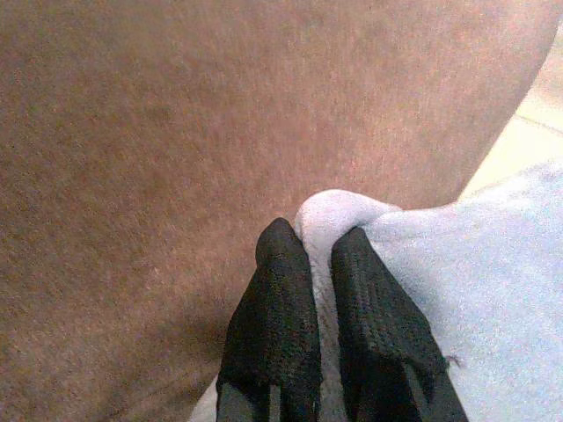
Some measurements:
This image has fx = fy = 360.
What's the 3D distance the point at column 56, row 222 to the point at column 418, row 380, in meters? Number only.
0.122
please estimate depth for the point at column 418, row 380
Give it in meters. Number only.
0.057
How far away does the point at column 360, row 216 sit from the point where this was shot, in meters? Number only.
0.094
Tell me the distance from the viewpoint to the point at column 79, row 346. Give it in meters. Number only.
0.121
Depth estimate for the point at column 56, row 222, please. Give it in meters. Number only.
0.124
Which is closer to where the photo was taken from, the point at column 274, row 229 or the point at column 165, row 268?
point at column 274, row 229
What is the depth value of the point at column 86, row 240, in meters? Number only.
0.126
